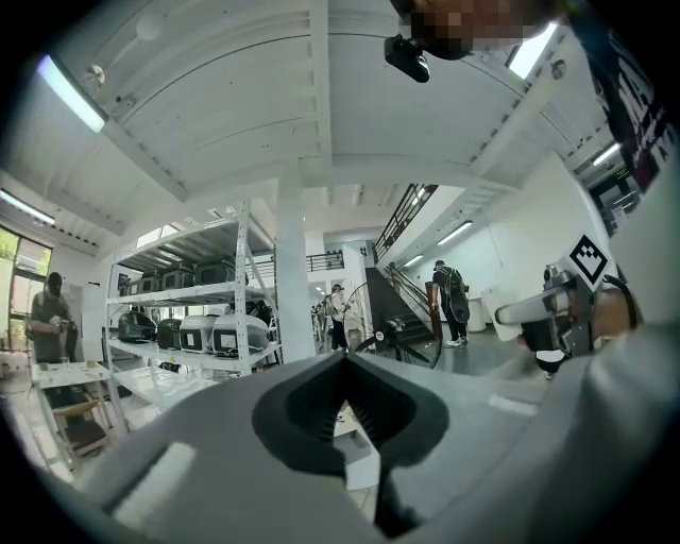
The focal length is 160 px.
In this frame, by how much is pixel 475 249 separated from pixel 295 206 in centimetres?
376.2

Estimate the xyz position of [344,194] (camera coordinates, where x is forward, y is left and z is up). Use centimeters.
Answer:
(590.3, -13.9, 307.9)

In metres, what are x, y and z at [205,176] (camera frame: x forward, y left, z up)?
(1.365, 1.581, 1.128)

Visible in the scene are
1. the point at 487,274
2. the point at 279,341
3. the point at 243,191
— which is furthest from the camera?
the point at 487,274

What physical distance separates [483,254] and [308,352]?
3.799 meters

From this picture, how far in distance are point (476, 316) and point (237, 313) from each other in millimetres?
3955

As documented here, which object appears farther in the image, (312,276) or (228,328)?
(312,276)

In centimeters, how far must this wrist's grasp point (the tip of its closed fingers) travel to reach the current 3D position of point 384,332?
100.8

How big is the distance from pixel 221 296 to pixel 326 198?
5766 mm

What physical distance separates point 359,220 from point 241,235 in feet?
19.650

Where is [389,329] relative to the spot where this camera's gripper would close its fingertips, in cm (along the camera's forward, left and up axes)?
(92.1, -31.9, -33.1)

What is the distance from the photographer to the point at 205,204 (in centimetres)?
146.7

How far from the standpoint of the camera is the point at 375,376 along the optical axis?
0.223ft

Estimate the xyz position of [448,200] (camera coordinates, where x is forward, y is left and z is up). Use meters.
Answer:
(2.176, -1.740, 1.185)

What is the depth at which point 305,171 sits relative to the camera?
1.495 m

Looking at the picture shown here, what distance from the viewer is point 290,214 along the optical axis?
4.386 feet

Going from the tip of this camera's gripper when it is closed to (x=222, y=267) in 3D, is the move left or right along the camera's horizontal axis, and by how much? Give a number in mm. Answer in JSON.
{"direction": "left", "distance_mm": 744}

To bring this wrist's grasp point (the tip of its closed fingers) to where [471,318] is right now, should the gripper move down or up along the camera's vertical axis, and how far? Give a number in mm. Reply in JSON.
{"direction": "down", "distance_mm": 908}

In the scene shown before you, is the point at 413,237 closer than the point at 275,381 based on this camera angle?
No

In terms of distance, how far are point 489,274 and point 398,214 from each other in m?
2.760

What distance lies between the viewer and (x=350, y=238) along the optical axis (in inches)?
262.78

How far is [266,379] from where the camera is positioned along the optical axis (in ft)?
0.201

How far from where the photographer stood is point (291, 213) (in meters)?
1.340

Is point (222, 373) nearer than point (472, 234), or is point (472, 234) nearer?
point (222, 373)

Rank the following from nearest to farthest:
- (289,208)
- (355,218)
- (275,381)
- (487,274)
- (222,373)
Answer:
(275,381) → (289,208) → (222,373) → (487,274) → (355,218)

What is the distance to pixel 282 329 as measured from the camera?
1123mm

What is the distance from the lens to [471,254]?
3.084 meters
